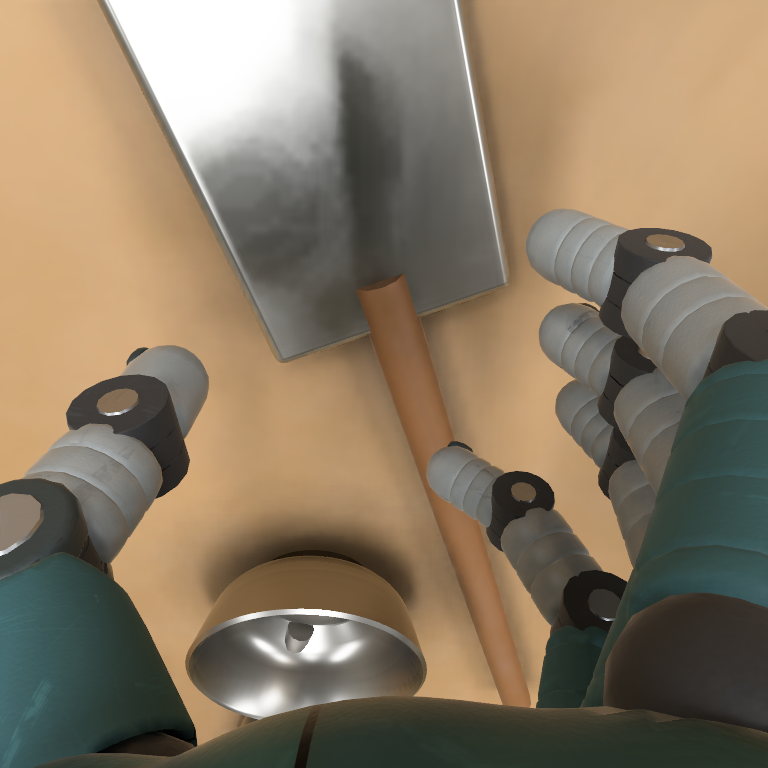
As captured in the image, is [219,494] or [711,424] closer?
[711,424]

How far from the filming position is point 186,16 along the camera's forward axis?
141 mm

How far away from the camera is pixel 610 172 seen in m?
0.184

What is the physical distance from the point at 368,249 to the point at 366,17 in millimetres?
63

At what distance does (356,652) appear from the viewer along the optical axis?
333mm

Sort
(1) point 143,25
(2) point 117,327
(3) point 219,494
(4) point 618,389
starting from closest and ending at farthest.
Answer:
(4) point 618,389
(1) point 143,25
(2) point 117,327
(3) point 219,494

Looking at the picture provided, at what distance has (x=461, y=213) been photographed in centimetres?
18.2

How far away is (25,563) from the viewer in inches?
3.37

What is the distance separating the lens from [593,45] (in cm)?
16.2

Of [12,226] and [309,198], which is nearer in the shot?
[309,198]

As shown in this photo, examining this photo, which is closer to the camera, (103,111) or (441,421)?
(103,111)

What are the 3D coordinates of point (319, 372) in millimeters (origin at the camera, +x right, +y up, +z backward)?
(-27, 5, -232)

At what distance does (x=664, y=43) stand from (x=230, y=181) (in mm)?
132

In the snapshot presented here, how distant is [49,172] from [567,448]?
230 millimetres

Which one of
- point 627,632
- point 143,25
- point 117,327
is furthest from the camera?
point 117,327

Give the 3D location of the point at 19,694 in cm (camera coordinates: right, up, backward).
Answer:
(-4.5, -3.8, -7.0)

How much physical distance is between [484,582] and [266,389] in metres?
0.153

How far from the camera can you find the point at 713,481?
5.7 centimetres

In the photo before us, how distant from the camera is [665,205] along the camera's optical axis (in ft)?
0.628

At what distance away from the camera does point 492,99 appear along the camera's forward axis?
0.560ft

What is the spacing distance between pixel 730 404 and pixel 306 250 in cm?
13.9

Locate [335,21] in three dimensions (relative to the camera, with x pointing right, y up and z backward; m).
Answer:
(-0.013, 0.094, -0.147)
